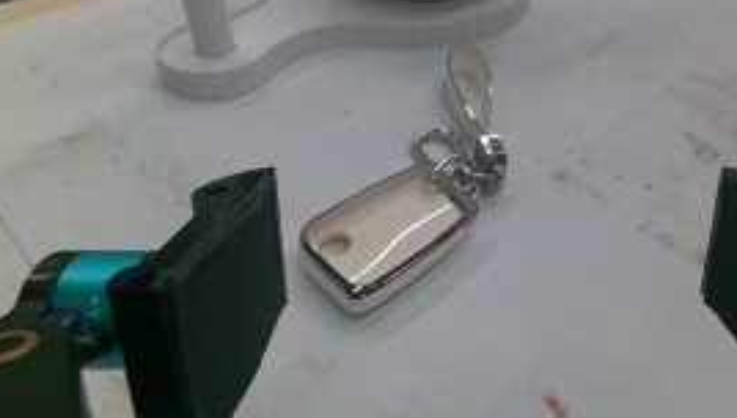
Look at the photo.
* **the strap at (471, 94) distance from lens:** 11.3 inches
* **the point at (490, 257) distance to camera:** 9.1 inches
* **camera range to the point at (81, 50):** 13.7 inches
* **the point at (312, 53) depth (from camera):** 13.3 inches
* **3D distance between the point at (490, 257) and the strap at (471, 94):** 3.7 inches
